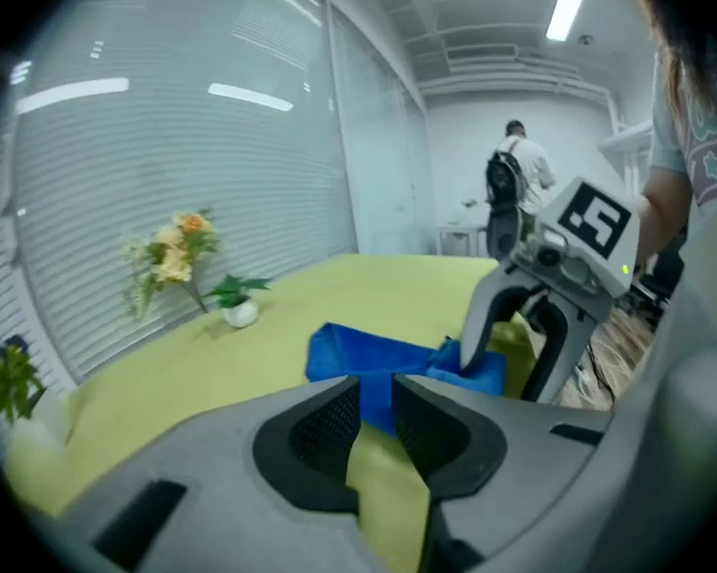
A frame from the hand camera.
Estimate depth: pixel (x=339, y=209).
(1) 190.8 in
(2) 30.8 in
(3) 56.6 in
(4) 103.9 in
(2) 30.8 in
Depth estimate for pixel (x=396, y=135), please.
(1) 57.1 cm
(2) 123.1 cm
(2) 123.1 cm
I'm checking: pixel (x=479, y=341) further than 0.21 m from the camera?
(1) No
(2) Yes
(1) No
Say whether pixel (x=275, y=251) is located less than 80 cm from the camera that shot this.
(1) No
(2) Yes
(2) Yes
